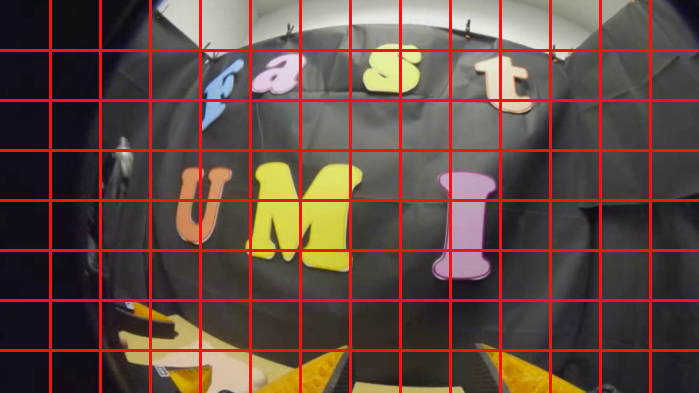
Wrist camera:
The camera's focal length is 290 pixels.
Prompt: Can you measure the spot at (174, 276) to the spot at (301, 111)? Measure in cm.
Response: approx. 84.0 cm

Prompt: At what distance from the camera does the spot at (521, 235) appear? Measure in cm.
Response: approx. 69.1 cm

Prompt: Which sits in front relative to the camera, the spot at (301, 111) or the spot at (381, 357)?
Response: the spot at (381, 357)

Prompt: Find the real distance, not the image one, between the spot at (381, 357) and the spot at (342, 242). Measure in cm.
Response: approx. 39.8 cm

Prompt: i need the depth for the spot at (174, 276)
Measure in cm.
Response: approx. 95.4 cm

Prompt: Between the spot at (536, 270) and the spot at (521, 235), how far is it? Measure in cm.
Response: approx. 12.6 cm

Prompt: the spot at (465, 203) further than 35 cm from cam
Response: yes

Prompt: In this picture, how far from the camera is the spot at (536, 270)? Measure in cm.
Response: approx. 66.0 cm

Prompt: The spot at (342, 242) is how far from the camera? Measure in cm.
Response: approx. 78.7 cm

